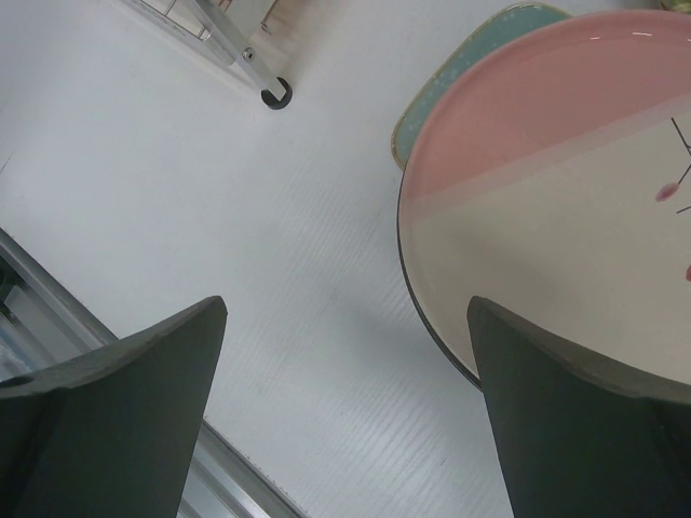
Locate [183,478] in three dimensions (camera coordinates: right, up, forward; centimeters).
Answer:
(-4.6, -6.0, 11.7)

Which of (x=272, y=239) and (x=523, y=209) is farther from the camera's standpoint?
(x=272, y=239)

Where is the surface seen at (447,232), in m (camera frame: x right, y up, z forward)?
(0.052, 0.017, 0.217)

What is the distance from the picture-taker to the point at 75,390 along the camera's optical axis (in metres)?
0.072

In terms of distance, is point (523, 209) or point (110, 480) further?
point (523, 209)

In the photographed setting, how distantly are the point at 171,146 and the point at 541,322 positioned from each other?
1.017ft

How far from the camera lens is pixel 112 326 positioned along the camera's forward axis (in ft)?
1.135

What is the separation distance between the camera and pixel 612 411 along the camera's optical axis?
7.0 cm

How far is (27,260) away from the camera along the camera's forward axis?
0.381 m

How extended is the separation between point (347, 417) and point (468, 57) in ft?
0.815

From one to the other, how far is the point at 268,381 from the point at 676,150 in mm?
278

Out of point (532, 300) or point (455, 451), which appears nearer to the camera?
point (532, 300)

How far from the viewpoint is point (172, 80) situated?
0.359 m

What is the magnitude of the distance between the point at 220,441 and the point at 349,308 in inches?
5.48

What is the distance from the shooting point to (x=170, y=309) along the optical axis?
13.12 inches

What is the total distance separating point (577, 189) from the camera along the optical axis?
211 mm

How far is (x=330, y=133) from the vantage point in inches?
12.23
